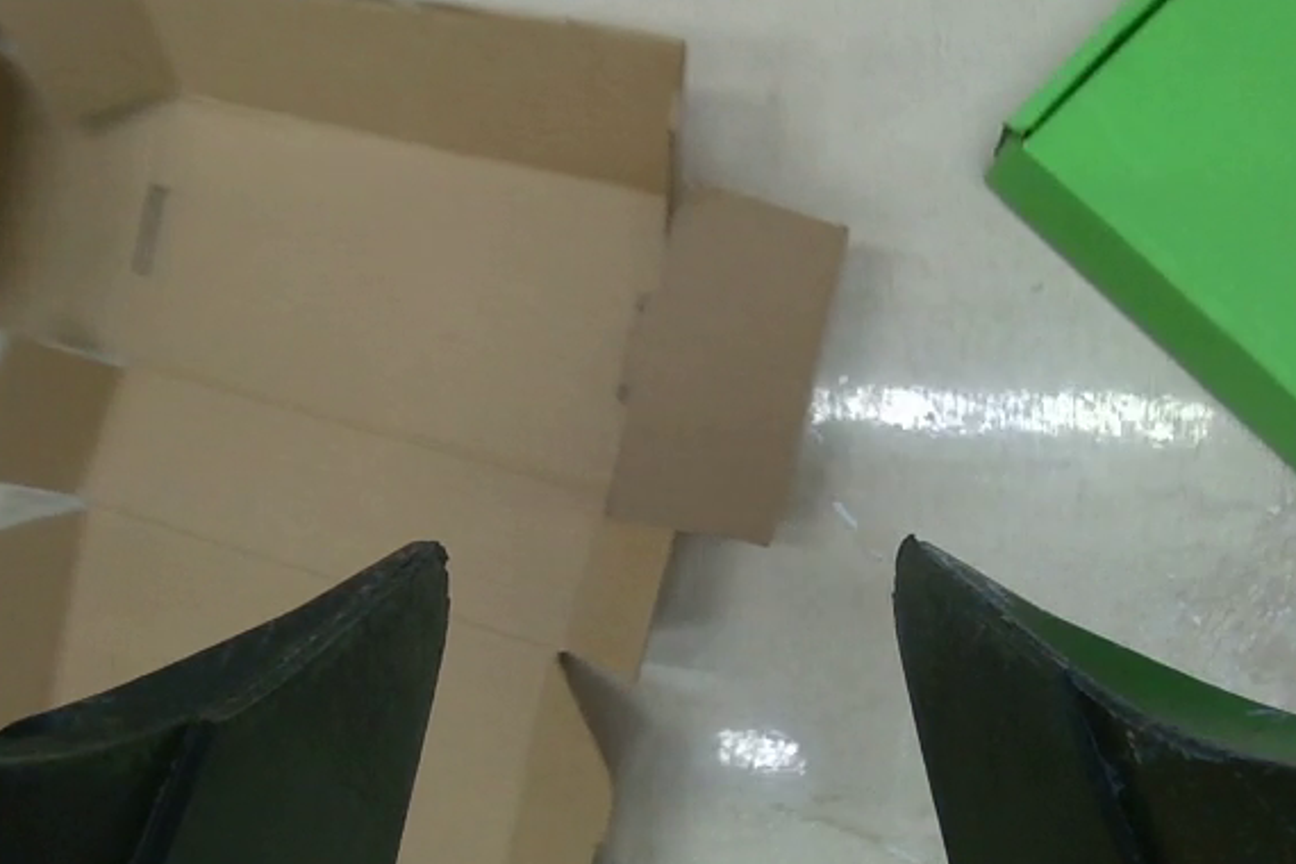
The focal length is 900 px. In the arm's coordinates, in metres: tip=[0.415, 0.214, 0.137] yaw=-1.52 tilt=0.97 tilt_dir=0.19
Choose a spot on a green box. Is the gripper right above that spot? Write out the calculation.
Green box: at (1199, 155)
Going straight down, the gripper lands at: (738, 545)
Offset right in the image ≈ 0.117 m
Offset up in the image ≈ 0.098 m
Image right, in the arm's axes = (cos(yaw), sin(yaw)) = (cos(-1.52), sin(-1.52)) = (0.051, -0.999)
Image up, in the arm's axes = (-sin(yaw), cos(yaw)) = (0.999, 0.051)
Move = offset right × image right + offset up × image up = 0.117 × (0.051, -0.999) + 0.098 × (0.999, 0.051) = (0.104, -0.112) m
Goal = tip + move = (0.415, 0.214) + (0.104, -0.112) = (0.519, 0.102) m
Distance to move = √(0.104² + (-0.112)²) = 0.153 m
Lined up (within 0.02 m)? 0.153 ≥ 0.02, so no
